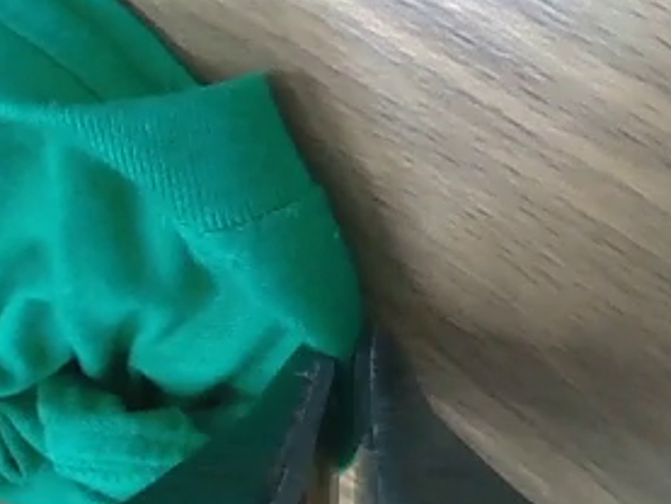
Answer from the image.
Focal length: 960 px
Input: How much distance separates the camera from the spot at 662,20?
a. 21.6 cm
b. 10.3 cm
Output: b
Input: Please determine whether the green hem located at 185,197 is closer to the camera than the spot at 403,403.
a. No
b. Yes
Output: a
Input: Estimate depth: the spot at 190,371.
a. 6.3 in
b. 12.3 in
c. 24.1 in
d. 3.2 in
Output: a
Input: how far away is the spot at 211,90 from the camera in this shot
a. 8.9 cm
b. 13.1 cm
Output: b
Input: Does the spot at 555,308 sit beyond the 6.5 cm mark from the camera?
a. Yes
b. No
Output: a
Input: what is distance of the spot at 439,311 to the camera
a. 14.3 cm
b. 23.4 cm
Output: a
